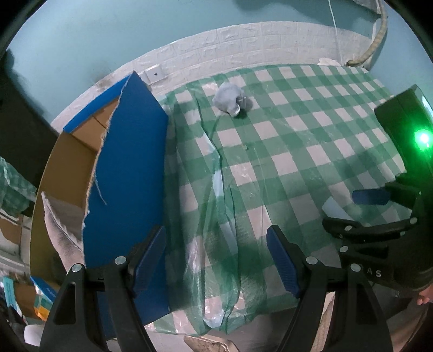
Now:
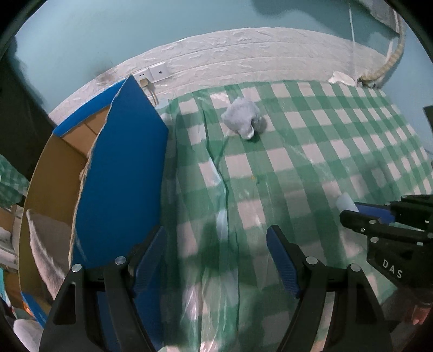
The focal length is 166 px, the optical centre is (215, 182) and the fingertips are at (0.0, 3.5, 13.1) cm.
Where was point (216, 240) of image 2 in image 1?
[214, 197]
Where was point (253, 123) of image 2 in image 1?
[238, 101]
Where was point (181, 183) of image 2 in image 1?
[181, 154]
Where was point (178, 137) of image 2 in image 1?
[176, 121]
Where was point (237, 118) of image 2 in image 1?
[224, 99]
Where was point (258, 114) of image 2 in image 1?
[243, 94]
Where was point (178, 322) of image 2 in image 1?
[182, 278]
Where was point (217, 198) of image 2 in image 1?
[212, 162]
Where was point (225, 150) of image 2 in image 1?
[217, 127]
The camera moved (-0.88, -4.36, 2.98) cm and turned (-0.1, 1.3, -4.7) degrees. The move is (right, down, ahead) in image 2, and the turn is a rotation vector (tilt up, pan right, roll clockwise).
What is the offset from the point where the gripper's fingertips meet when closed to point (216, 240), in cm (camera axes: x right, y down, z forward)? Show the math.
Same point in image 1: (214, 197)
Lens distortion: small
Corrected for the turn = (214, 197) rotated by (0.1, -1.3, 4.7) degrees = (209, 196)
Parallax in y = 196 - 240 = -44 px
Pixels from centre = 196 - 182 = 14 px
Depth = (focal length × move down - pixels from centre × move ahead) / parallax = (166 × (-4.36) - 14 × 2.98) / (-44) = (-723.76 - 41.72) / (-44) = -765.48 / (-44) = 17.4 cm
Right of the camera ≈ 0.2 cm
Down from the camera ≈ 6.3 cm
Offset = (right, down, depth) - fingertips = (0.2, 6.3, 17.4) - (0.0, 3.5, 13.1) = (0.2, 2.8, 4.3) cm
Is that point where the fingertips would close? no
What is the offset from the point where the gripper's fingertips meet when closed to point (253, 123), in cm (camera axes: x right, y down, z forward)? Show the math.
Same point in image 1: (238, 101)
Lens distortion: too large to triangulate
Estimated depth ≈ 20.2 cm
Right of the camera ≈ 4.9 cm
Down from the camera ≈ -7.7 cm
Offset = (right, down, depth) - fingertips = (4.9, -7.7, 20.2) - (0.0, 3.5, 13.1) = (4.9, -11.2, 7.1) cm
Is that point where the fingertips would close? no
